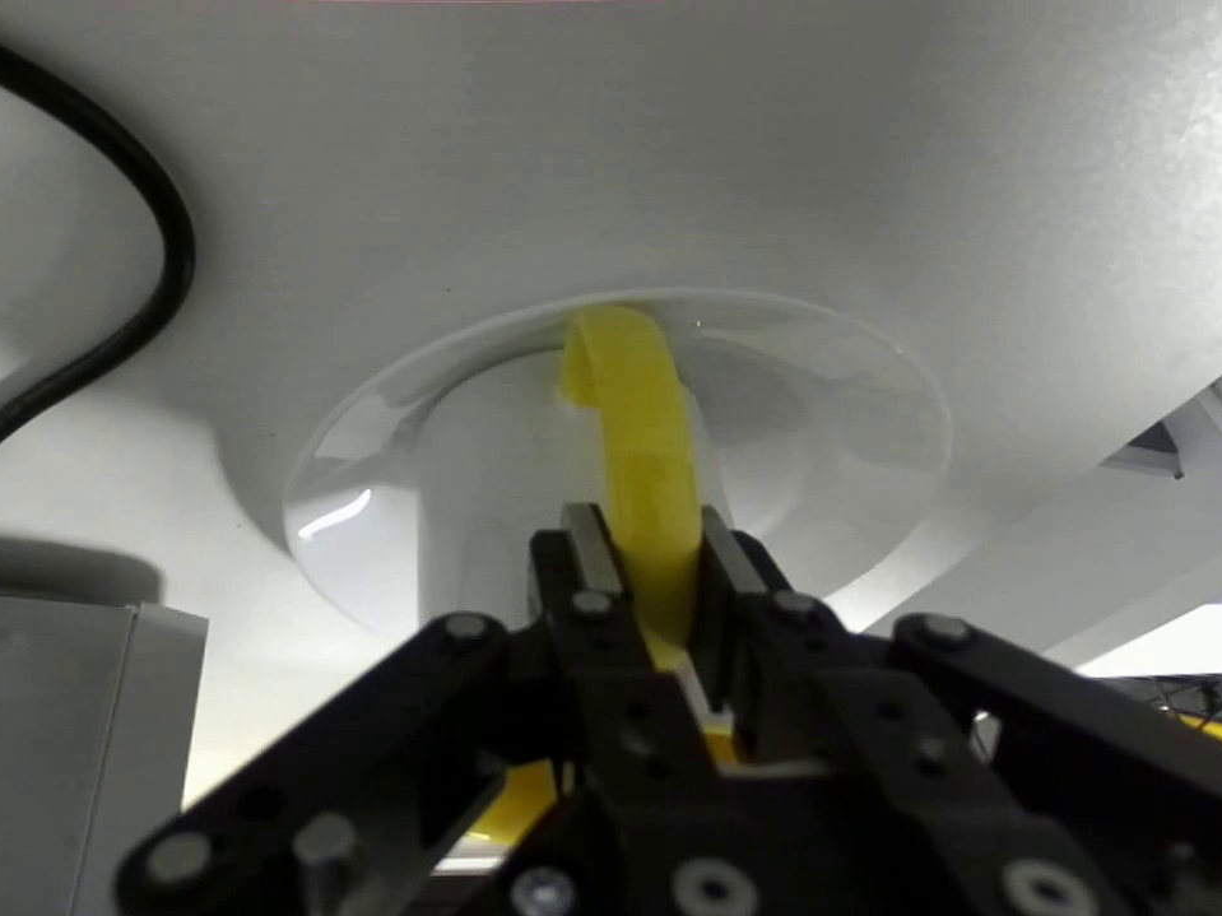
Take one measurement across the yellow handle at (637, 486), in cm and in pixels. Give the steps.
True span ≈ 1.5 cm
Edge pixels: (607, 496), (693, 468)
Apparent span = √((693 − 607)² + (496 − 468)²) = 90 px
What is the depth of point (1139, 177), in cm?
19.8
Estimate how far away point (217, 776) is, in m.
0.45
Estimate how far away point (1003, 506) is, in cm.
29.8
